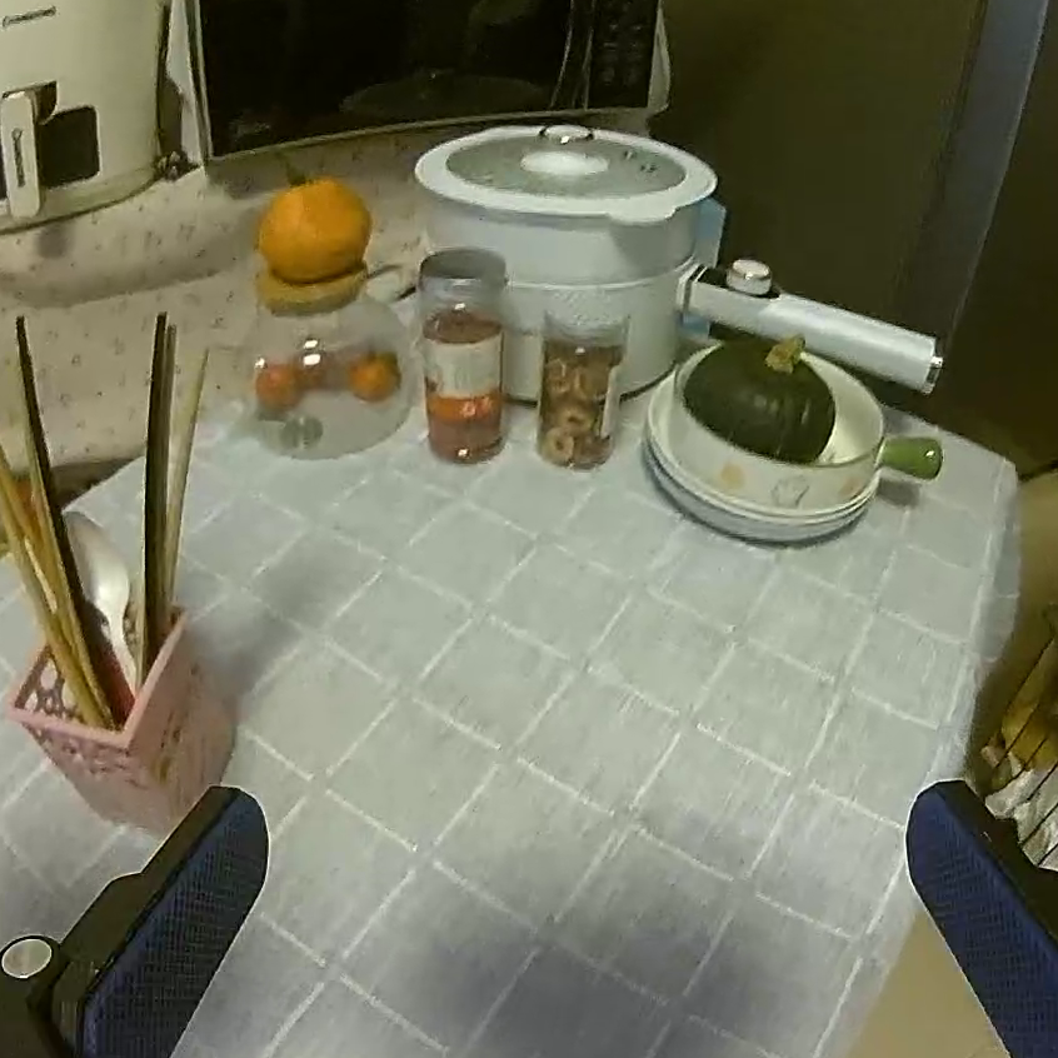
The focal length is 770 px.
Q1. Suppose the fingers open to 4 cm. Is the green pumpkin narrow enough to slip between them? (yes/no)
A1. No

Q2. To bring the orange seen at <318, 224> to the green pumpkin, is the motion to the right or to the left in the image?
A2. Right

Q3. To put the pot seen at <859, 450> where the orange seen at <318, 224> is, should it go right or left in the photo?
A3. Left

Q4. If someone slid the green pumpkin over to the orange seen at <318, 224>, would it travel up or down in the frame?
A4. Up

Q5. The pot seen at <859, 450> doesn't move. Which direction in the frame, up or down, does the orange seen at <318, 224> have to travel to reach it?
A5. Down

